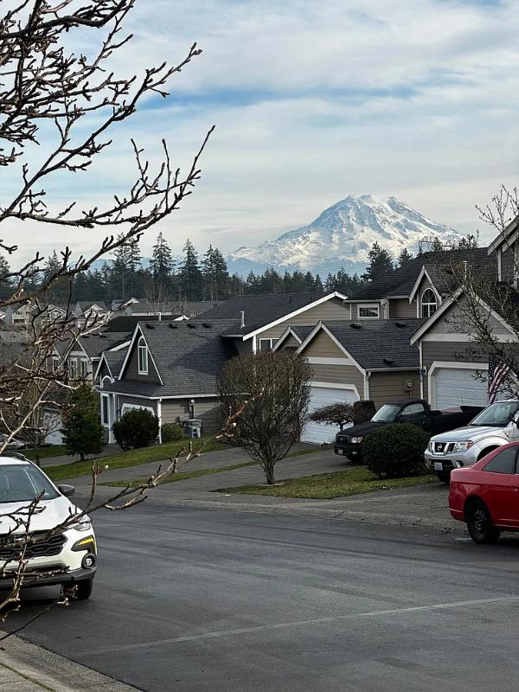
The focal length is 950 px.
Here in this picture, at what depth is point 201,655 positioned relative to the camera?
28.2 ft

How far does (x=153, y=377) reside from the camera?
46.5 m

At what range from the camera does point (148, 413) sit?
42.9 m

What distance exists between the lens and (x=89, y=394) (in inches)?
1624

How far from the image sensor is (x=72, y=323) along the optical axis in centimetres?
505

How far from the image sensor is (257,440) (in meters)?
26.7

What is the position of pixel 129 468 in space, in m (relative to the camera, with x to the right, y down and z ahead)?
(-5.04, 4.74, 36.69)

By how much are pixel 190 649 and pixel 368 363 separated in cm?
2550

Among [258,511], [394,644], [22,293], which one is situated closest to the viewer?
[22,293]

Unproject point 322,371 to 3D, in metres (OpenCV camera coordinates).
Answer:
(2.39, 0.97, 36.16)

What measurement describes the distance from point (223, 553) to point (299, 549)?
1.19 metres

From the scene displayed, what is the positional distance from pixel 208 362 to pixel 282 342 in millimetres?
7502

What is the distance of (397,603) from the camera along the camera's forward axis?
1040 centimetres

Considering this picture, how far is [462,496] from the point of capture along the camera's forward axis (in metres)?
15.1

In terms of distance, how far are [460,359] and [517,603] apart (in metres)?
19.7

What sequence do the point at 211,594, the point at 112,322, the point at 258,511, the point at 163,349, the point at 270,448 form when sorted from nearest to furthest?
1. the point at 211,594
2. the point at 258,511
3. the point at 270,448
4. the point at 163,349
5. the point at 112,322

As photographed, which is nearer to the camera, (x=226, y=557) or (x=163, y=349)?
(x=226, y=557)

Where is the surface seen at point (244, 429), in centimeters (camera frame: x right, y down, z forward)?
(-43, 235, 2664)

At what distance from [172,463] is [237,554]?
9.99m

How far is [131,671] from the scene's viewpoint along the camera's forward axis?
8195 mm

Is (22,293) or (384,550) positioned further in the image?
(384,550)

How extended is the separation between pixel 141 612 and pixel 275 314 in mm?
41755

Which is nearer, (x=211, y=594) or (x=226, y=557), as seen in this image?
(x=211, y=594)
